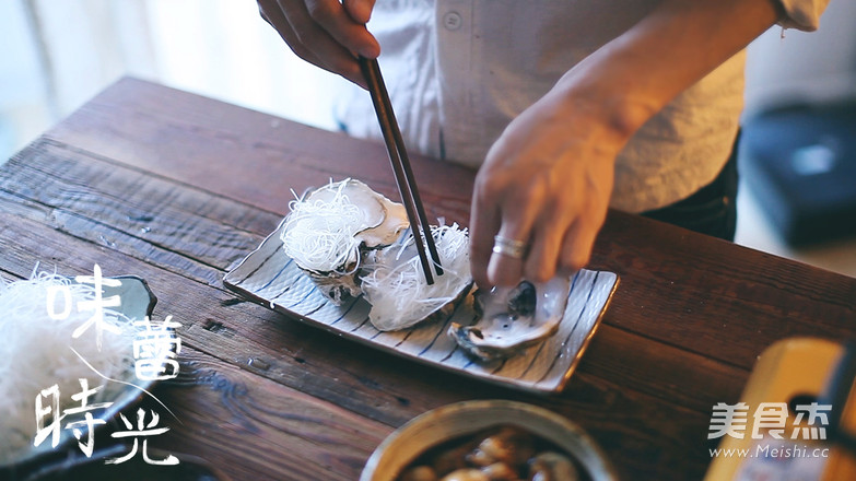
**I need the width of the pair of chopsticks at x=401, y=167. (in meters)**
0.012 m

**Please tell me how long the rectangular plate at x=426, y=339 is. (in meters)**
0.277 m

**How far is the rectangular plate at x=426, y=339 to the oyster in shell at x=340, y=233? (in meters)**
0.112 m

**Jaw opening for the oyster in shell at x=340, y=233? (in meters)**
0.069 m

